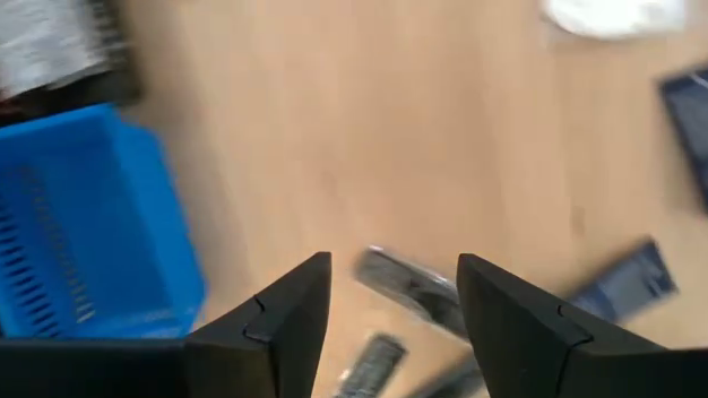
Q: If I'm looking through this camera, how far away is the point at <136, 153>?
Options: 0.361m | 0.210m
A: 0.210m
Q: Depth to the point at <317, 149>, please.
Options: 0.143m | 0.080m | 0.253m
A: 0.253m
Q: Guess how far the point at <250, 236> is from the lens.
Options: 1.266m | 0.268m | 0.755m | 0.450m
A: 0.268m
